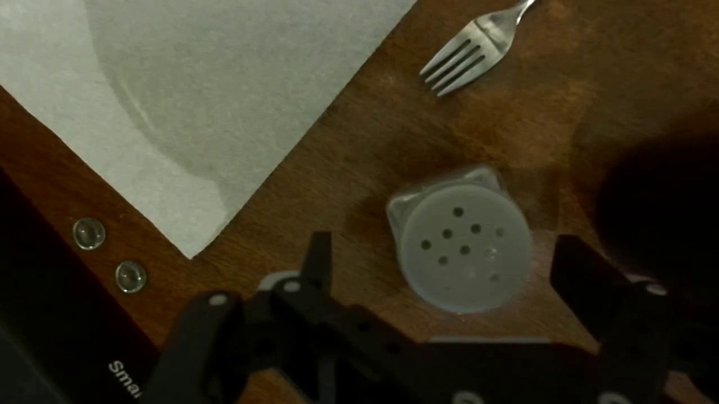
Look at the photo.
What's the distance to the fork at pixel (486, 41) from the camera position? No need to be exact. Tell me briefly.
The depth of the fork at pixel (486, 41) is 209 mm.
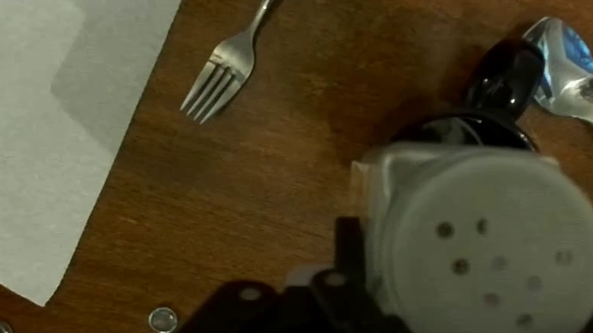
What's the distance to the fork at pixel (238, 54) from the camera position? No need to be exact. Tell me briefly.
The depth of the fork at pixel (238, 54) is 332 mm.
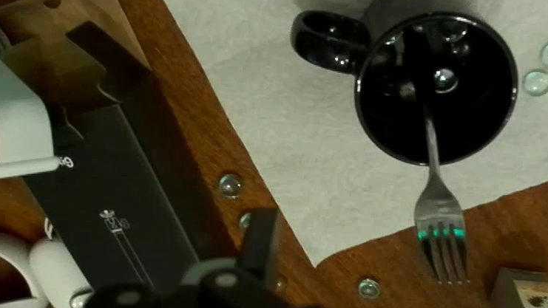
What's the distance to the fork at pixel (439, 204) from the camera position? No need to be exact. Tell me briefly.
The depth of the fork at pixel (439, 204) is 267 mm.
